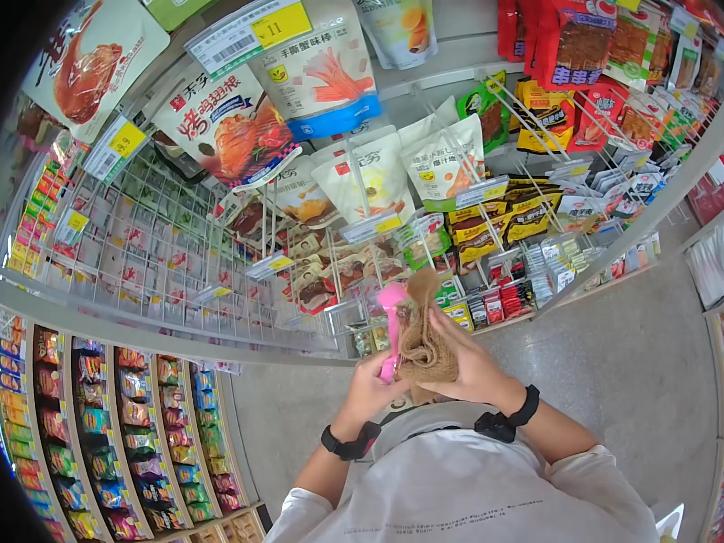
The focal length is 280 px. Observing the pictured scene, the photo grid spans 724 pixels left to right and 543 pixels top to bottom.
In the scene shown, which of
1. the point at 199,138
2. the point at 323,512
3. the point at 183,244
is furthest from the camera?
the point at 183,244

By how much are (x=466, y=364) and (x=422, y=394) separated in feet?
0.257

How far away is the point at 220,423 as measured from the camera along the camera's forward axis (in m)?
1.485

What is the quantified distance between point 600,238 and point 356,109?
57.58 inches

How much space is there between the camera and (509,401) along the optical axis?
308 mm

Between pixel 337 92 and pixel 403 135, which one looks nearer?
pixel 337 92

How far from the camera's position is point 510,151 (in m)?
0.726

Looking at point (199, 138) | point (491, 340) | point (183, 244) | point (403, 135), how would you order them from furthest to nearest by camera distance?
point (491, 340)
point (183, 244)
point (403, 135)
point (199, 138)

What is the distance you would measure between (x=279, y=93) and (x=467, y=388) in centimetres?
52.4

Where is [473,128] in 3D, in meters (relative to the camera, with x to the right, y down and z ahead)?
(0.201, -0.277, 0.451)

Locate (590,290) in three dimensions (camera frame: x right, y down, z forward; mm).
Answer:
(1216, 85, 1125)

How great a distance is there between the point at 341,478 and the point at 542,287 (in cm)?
118.6

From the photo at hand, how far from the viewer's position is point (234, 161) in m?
0.400

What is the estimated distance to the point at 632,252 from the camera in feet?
3.260

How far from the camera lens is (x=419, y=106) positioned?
0.536m

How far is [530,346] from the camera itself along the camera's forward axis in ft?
4.223

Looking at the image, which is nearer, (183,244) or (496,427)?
(496,427)

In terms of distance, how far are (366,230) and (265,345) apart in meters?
0.491

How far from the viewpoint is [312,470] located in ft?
1.128

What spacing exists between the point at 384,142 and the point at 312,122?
14.6cm

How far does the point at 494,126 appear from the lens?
597 mm

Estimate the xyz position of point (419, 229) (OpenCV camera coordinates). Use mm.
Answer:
(156, -117, 747)

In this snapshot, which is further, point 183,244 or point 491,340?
point 491,340
